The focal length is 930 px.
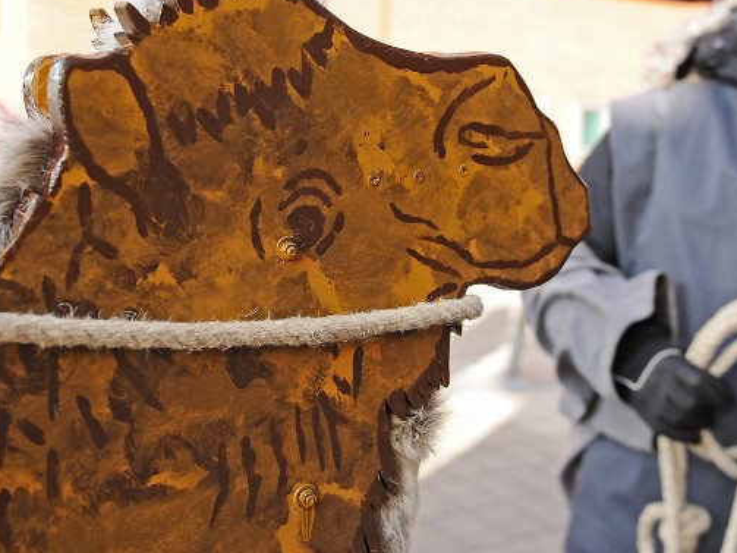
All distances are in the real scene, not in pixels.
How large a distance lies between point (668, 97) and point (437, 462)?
3165mm

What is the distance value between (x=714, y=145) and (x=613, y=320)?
1.32 feet

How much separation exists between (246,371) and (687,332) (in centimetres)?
114

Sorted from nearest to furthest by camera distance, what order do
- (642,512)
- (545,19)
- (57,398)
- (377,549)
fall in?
(57,398)
(377,549)
(642,512)
(545,19)

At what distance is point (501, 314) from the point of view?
784 cm

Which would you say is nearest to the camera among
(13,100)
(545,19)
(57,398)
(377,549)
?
(57,398)

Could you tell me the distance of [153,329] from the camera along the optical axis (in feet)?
2.27

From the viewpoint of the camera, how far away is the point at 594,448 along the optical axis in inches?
69.3

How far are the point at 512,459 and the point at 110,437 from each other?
13.6 feet

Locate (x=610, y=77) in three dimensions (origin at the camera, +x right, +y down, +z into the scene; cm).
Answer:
(259, -214, 970)

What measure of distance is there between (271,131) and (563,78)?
29.6 ft

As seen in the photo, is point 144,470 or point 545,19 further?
point 545,19

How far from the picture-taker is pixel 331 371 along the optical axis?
782 mm

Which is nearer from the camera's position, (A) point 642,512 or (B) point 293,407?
(B) point 293,407

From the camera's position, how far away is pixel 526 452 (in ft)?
15.6

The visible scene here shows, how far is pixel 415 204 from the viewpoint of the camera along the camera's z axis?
795 mm

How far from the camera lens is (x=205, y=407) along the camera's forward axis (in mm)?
743

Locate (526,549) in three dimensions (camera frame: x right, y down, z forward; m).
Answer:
(0.64, 1.10, 3.75)

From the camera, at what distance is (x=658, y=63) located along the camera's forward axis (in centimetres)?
186

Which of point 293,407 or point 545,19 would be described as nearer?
point 293,407

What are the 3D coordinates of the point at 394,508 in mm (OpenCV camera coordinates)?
(24, 205, 833)

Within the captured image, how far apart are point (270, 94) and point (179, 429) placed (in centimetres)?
27

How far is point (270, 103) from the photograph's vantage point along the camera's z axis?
2.39 feet
